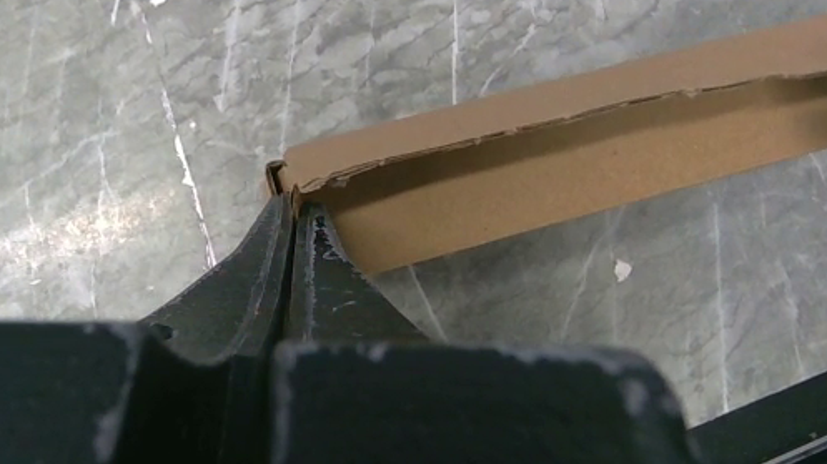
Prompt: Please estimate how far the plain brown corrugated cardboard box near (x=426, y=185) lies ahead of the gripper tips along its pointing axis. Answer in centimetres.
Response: 0.9

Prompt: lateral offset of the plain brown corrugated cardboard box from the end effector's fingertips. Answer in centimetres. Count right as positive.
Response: 2.9

